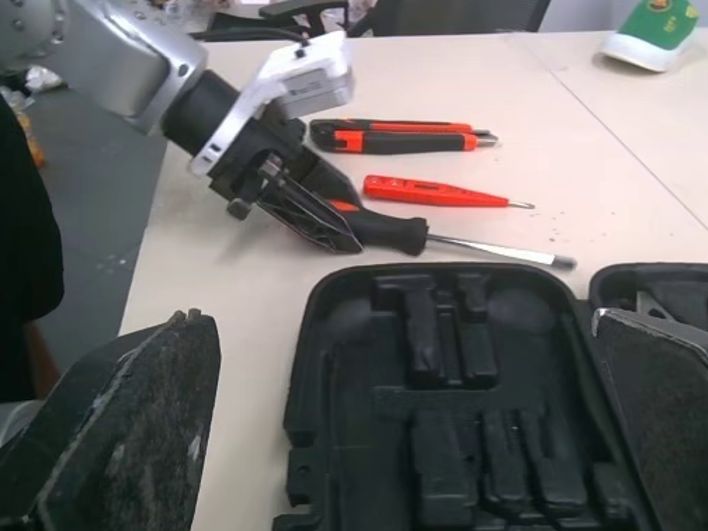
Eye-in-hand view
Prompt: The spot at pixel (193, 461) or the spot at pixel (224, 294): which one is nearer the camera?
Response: The spot at pixel (193, 461)

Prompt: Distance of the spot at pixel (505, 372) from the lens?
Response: 266mm

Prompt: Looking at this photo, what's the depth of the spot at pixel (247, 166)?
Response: 316mm

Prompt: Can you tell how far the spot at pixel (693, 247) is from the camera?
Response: 362mm

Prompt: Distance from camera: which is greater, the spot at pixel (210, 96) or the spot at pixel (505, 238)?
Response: The spot at pixel (505, 238)

